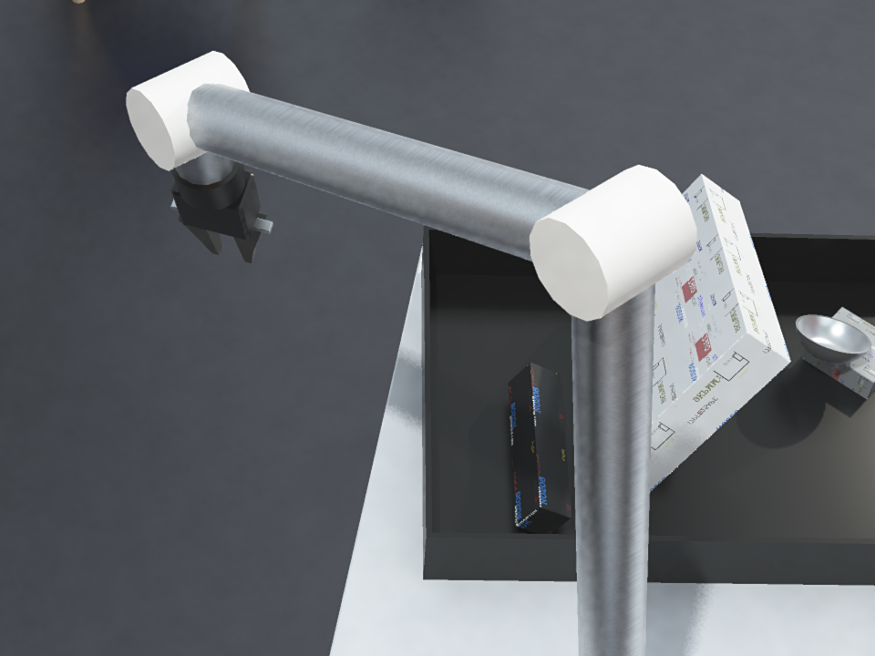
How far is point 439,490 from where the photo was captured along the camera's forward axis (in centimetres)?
149.9

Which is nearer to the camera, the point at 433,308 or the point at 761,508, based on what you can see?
the point at 761,508

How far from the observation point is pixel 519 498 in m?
1.466

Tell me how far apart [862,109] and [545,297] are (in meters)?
1.658

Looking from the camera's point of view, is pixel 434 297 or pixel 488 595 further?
pixel 434 297

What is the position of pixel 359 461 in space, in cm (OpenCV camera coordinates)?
(-12.8, 22.0, 246.2)

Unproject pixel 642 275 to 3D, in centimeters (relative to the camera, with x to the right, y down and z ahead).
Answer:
(11.3, -2.9, 82.8)

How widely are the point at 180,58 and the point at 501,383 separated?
1.736m

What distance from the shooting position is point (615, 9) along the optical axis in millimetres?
3269

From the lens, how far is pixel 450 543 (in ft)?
4.547

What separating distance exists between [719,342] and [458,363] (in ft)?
1.160

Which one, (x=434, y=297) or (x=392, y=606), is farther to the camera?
(x=434, y=297)

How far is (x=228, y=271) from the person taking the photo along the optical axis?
2.722 meters

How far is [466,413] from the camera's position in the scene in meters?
1.563

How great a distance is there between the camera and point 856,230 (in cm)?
286.0

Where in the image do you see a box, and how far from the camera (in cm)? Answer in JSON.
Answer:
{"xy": [539, 450], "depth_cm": 147.2}

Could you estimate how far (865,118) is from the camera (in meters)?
3.070

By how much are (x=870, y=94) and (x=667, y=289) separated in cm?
183.3
